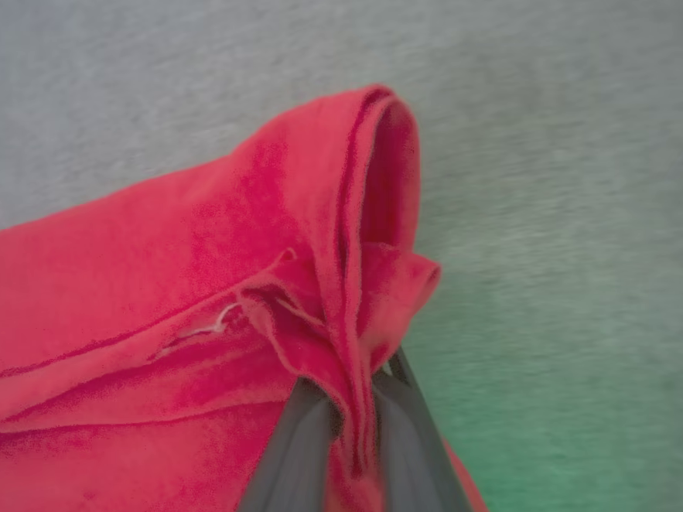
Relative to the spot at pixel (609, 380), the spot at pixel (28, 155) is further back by 5.8 centimeters.
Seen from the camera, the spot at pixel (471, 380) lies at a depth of 10.8 centimeters.
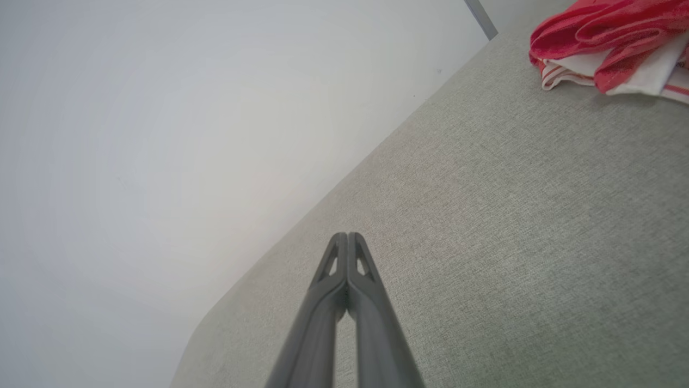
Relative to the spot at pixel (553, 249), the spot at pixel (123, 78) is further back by 30.1 centimeters.
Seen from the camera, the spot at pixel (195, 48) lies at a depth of 44.8 centimeters.
